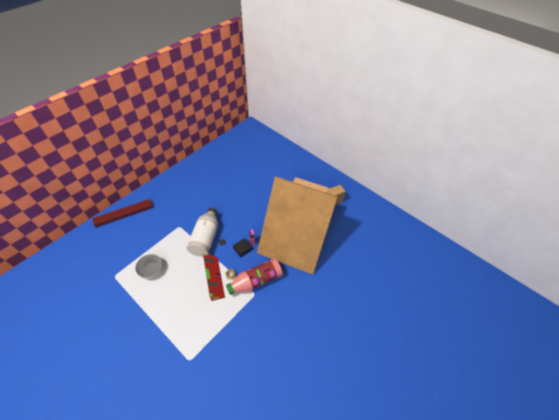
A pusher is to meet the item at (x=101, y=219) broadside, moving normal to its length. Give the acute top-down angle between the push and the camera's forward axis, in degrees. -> 26 deg
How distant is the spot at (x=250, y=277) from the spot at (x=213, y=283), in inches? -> 4.2 inches
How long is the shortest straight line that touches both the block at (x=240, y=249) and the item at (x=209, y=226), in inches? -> 2.4 inches
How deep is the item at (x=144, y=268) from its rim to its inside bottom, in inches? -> 1.2 inches
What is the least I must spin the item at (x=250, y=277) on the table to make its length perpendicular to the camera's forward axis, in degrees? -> 27 deg
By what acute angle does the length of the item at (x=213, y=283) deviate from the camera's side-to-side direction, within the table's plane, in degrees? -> 75 deg
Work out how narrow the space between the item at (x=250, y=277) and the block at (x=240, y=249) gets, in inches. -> 2.4 inches
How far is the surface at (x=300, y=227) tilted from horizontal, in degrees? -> 57 deg
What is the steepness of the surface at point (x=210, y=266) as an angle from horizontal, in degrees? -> 43 deg
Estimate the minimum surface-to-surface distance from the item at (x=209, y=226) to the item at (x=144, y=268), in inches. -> 2.9 inches
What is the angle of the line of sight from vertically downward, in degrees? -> 37 deg
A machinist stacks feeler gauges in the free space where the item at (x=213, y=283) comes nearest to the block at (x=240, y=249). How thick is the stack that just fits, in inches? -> 2.0 inches
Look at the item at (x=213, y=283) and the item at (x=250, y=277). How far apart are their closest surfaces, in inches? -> 0.6 inches
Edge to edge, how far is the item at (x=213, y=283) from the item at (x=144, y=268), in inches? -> 4.5 inches
